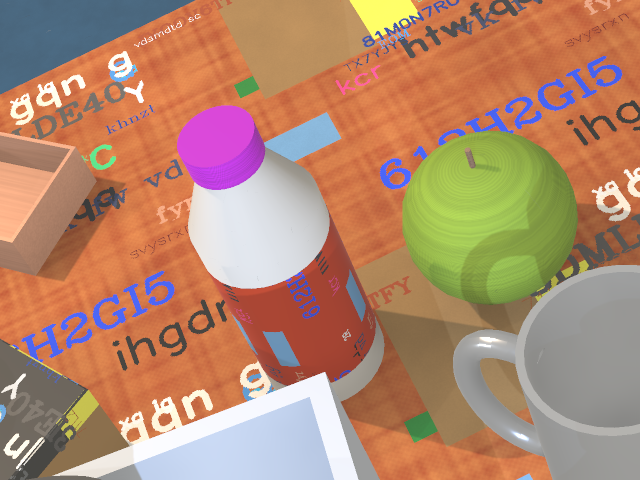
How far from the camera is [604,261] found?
26.07 inches

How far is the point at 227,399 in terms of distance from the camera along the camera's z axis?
67.4cm

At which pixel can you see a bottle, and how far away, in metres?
(277, 256), 0.581 metres

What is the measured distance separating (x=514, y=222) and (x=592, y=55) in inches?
6.17

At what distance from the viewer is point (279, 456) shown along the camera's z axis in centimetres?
53.4

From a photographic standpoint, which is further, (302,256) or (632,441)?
(302,256)

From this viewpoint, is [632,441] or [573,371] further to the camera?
[573,371]

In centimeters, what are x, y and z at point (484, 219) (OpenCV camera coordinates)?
(6.6, -0.8, 61.5)

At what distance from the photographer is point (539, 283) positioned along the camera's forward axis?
636 mm

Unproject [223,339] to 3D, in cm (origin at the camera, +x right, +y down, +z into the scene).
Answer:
(-4.3, 4.5, 69.5)

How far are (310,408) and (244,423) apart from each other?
0.075 ft

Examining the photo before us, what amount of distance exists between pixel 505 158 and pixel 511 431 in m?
0.11

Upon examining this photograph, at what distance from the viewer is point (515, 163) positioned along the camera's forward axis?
2.046 feet

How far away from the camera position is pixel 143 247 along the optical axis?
2.440ft

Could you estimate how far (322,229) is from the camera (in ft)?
1.95

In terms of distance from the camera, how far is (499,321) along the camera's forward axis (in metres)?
0.66

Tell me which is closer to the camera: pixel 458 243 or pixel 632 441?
pixel 632 441

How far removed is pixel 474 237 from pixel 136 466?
0.18 m
